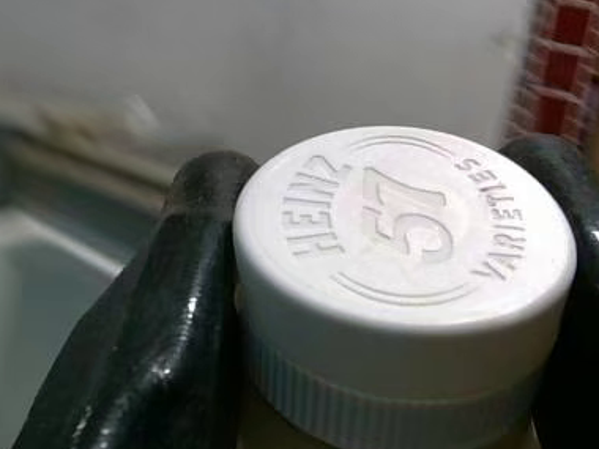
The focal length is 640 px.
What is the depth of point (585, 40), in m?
0.711
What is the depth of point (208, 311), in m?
0.061
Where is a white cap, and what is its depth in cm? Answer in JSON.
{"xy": [407, 259], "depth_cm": 6.4}
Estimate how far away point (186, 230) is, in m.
0.069
